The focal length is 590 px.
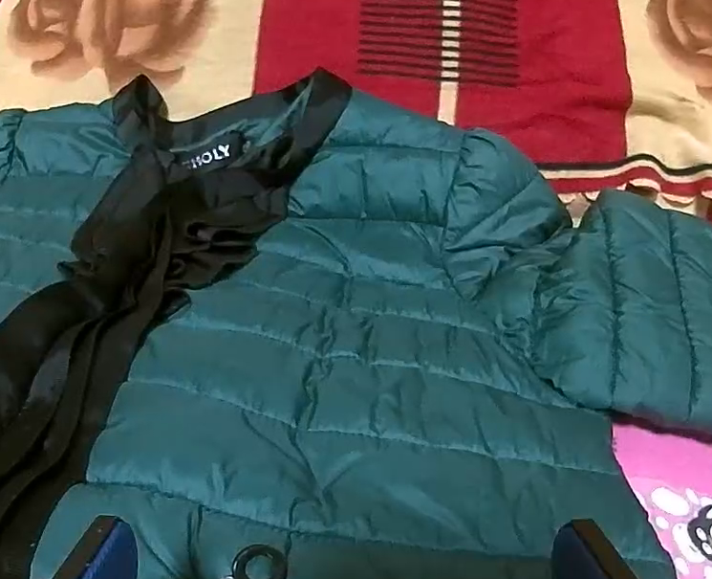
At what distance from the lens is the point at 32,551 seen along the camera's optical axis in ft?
0.42

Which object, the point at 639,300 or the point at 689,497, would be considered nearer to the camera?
the point at 689,497

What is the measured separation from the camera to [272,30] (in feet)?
1.35

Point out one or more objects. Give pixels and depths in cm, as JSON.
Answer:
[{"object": "jacket", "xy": [330, 340], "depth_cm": 26.2}]

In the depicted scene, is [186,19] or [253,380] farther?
[186,19]

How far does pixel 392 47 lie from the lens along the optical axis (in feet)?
1.34

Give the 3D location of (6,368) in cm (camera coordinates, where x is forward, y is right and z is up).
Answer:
(19.4, -13.2, -2.6)

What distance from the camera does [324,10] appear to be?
1.347 ft

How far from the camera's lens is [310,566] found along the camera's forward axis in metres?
0.14

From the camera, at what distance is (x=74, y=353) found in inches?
8.18

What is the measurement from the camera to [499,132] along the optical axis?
40.5 cm

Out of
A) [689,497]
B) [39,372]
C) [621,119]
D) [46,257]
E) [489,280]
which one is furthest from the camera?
[621,119]

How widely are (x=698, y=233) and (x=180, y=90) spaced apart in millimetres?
377

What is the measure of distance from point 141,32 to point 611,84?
35.9cm

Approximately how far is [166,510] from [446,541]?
0.269 ft

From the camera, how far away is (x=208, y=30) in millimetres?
415

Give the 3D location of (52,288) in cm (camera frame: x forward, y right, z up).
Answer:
(24.3, -13.7, 0.4)

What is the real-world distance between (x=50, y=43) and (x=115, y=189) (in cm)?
19.5
